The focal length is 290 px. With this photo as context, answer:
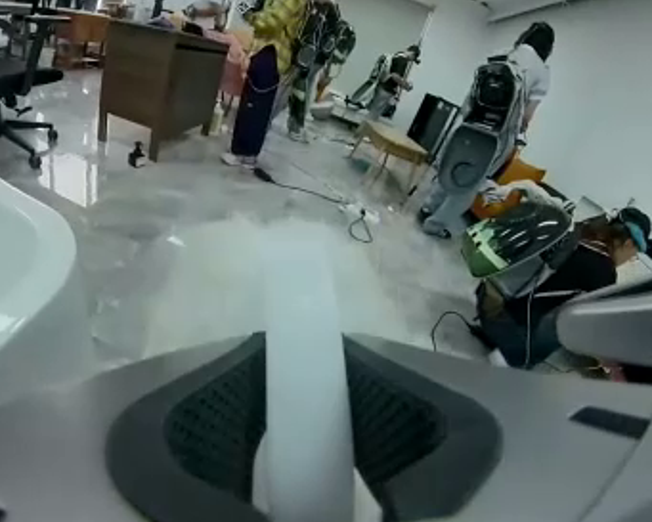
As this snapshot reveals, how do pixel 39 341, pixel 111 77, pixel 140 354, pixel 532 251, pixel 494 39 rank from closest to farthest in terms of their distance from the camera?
pixel 39 341
pixel 140 354
pixel 532 251
pixel 111 77
pixel 494 39

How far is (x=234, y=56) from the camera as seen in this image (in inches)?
92.01

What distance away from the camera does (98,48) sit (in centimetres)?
246.2

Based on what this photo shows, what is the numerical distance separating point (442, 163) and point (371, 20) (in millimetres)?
3710

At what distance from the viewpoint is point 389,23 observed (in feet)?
11.936

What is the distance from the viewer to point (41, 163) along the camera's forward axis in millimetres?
946

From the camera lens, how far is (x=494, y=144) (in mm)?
1496

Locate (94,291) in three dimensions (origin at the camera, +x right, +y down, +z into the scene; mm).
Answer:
(-683, 124, 722)

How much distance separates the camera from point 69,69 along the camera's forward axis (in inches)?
85.07

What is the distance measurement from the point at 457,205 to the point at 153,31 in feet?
6.804

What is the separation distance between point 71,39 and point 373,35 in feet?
14.326

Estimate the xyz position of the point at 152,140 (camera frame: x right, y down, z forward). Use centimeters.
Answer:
(-96.2, -63.8, 132.1)

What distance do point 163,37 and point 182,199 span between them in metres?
0.837

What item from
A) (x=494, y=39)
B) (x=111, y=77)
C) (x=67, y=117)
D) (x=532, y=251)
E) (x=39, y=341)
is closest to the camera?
(x=39, y=341)

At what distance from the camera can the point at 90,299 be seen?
70.0 cm

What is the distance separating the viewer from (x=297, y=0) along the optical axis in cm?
111.9

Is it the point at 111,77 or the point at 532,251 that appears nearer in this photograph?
the point at 532,251

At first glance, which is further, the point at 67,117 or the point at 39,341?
the point at 67,117

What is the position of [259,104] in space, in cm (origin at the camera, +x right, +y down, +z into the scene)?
(-38.4, -91.1, 148.6)

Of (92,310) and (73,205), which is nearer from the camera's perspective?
(92,310)

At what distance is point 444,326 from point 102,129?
2.107 metres

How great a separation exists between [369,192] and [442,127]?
253.1 cm

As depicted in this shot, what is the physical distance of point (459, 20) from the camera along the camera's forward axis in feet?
11.349
